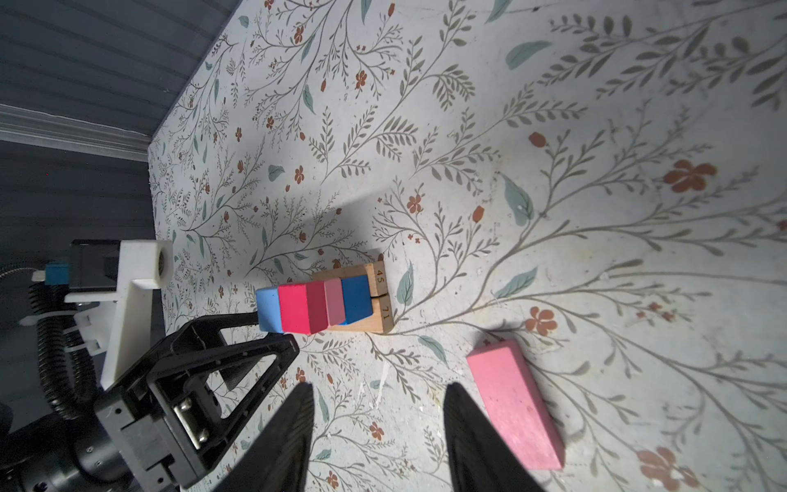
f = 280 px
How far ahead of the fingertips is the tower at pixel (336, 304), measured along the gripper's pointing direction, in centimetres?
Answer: 8.7 cm
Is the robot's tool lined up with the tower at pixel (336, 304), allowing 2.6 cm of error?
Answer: no
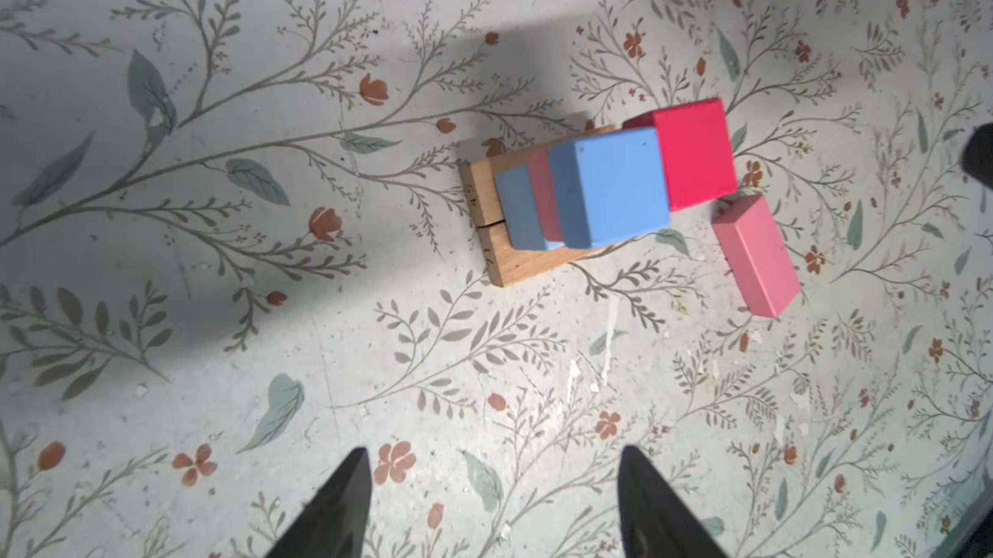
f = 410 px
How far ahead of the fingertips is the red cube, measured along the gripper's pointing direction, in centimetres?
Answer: 6.4 cm
